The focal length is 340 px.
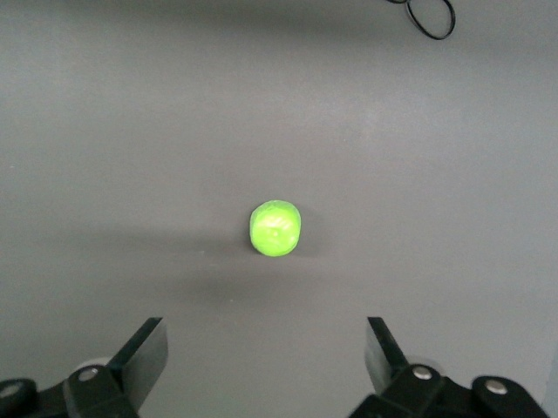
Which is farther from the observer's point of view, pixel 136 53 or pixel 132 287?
pixel 132 287

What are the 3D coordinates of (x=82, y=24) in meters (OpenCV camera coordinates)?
(-0.263, -0.245, 0.441)

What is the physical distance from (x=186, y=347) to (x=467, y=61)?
0.581m

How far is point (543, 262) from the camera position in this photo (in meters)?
0.505

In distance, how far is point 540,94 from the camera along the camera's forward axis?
0.464m

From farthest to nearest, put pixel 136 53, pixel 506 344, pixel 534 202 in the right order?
1. pixel 506 344
2. pixel 534 202
3. pixel 136 53

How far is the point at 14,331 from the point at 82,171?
274 millimetres

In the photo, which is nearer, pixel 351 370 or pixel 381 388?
pixel 381 388

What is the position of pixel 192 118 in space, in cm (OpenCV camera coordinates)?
(-12.2, -12.6, 46.3)

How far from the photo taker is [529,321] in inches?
20.50

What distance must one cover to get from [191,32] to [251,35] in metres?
0.080

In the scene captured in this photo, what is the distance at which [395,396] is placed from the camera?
9.4 centimetres

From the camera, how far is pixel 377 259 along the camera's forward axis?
0.500m

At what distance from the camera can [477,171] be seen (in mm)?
480

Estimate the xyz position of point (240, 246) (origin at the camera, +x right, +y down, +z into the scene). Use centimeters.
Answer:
(-6.0, 5.2, 49.4)

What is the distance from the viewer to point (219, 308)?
0.510 metres

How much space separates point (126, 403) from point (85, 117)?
473 mm

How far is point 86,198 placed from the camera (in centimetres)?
47.9

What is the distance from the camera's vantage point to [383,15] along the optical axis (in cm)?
44.4

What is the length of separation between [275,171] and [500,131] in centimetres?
32.1

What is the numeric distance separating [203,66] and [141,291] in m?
0.336

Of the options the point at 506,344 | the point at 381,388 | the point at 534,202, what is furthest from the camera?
the point at 506,344

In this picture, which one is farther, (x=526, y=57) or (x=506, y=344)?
(x=506, y=344)
